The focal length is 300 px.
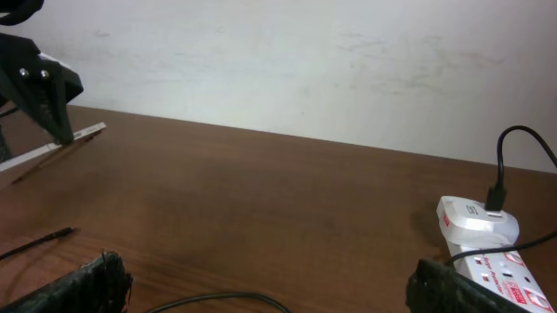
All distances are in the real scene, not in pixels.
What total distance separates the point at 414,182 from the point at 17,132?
76.0 centimetres

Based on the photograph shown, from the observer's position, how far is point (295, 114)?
0.625 meters

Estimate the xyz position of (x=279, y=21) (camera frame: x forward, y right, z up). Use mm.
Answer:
(554, 2, 247)

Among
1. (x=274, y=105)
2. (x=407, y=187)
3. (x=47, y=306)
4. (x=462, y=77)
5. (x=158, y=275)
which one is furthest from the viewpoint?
(x=274, y=105)

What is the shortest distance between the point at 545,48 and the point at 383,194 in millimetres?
350

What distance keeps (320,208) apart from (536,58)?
432mm

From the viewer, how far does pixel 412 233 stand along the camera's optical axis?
386mm

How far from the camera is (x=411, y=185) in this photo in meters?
0.493

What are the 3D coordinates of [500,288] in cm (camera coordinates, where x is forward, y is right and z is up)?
(28.4, 20.8, -12.4)

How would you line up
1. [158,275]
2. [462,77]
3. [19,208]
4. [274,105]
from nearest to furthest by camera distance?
[158,275] → [19,208] → [462,77] → [274,105]

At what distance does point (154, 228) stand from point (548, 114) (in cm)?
65.4

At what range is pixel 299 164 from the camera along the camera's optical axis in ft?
1.753

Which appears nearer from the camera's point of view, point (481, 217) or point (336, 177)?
point (481, 217)

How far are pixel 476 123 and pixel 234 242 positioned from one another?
19.20 inches

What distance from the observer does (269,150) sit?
1.896 feet

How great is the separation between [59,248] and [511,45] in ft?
2.307

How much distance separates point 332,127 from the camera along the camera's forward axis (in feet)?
2.034

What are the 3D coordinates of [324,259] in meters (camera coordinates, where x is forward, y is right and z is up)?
(0.338, 0.051, -0.116)

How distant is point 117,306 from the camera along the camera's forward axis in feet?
0.293

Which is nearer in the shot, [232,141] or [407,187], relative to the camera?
[407,187]

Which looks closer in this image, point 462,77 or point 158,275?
point 158,275

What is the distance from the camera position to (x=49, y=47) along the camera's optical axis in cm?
68.5

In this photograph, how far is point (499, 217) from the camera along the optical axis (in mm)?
326
